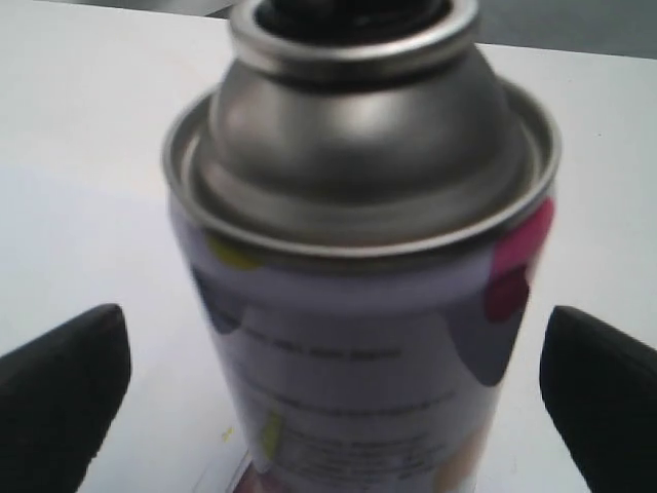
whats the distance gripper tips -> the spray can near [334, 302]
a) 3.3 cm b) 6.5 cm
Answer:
b
